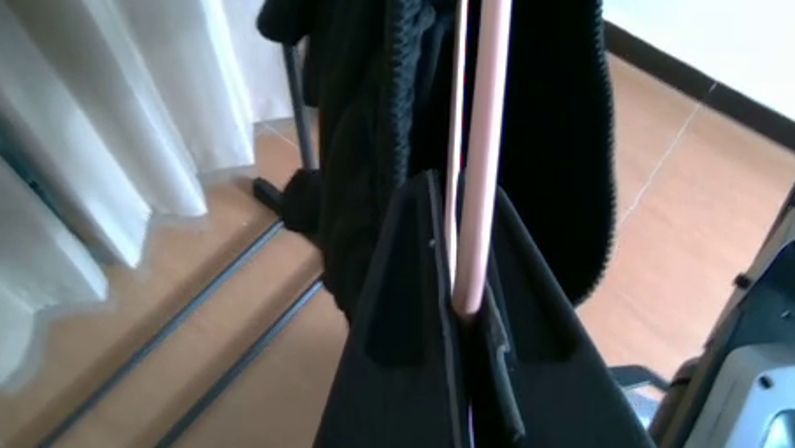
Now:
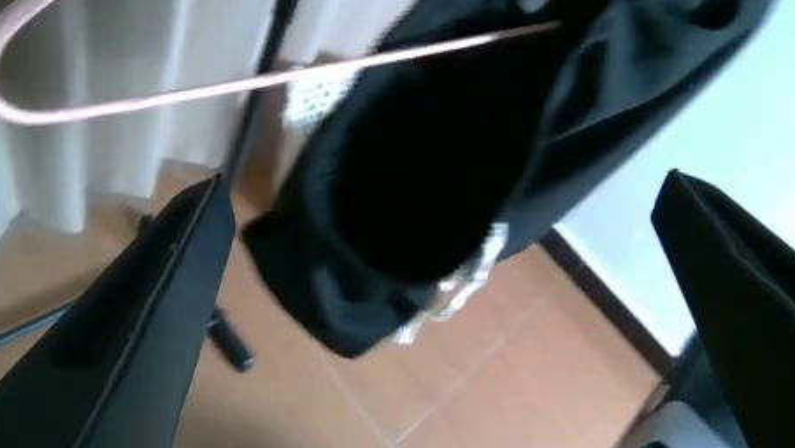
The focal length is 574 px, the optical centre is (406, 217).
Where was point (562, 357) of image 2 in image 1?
[715, 195]
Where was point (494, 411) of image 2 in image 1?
[650, 271]
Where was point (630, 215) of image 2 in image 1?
[758, 14]
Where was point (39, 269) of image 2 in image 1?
[184, 256]
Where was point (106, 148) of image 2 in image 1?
[195, 131]
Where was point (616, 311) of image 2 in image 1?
[770, 129]
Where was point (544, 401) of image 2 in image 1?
[706, 246]
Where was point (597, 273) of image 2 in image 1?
[735, 93]
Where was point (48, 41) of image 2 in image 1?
[95, 47]
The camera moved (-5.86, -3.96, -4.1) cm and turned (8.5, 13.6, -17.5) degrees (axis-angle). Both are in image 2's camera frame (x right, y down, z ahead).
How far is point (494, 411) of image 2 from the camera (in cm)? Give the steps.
Match in image 1: (650, 271)
Lens distortion: small
Corrected for the turn = (650, 271) rotated by (-8.5, -13.6, 17.5) degrees = (470, 401)
Shift in x = 470 − 494 = -24 px
Pixels from centre = 470 − 406 = 64 px
Depth = (focal length × move right − pixels from centre × move ahead) / shift = (574 × (-5.86) − 64 × (-4.1)) / (-24) = (-3363.64 − (-262.4)) / (-24) = -3101.24 / (-24) = 129.2 cm
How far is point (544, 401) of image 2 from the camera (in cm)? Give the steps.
Match in image 1: (706, 246)
Lens distortion: small
Corrected for the turn = (706, 246) rotated by (-8.5, -13.6, 17.5) degrees = (523, 390)
Shift in x = 523 − 544 = -21 px
Pixels from centre = 523 − 406 = 117 px
Depth = (focal length × move right − pixels from centre × move ahead) / shift = (574 × (-5.86) − 117 × (-4.1)) / (-21) = (-3363.64 − (-479.7)) / (-21) = -2883.94 / (-21) = 137.3 cm
